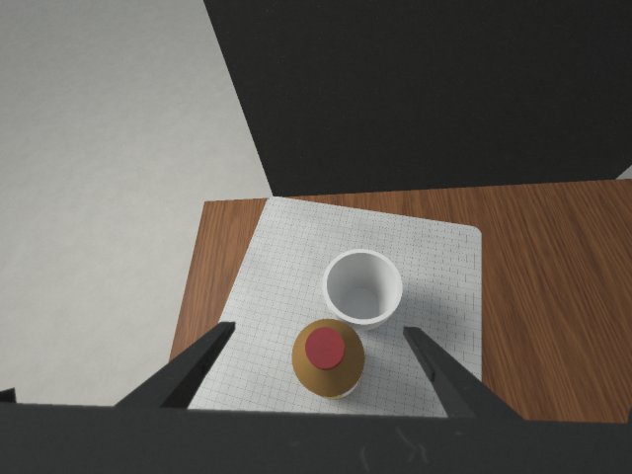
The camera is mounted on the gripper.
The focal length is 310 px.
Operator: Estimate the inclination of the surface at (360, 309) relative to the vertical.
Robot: 90°
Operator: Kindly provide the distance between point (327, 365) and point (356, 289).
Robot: 6.4 inches
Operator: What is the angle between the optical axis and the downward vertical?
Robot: 30°
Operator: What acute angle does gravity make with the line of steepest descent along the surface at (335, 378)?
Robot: 36°
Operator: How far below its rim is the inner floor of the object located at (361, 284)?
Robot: 3.0 inches
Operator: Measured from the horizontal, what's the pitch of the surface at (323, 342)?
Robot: 0°
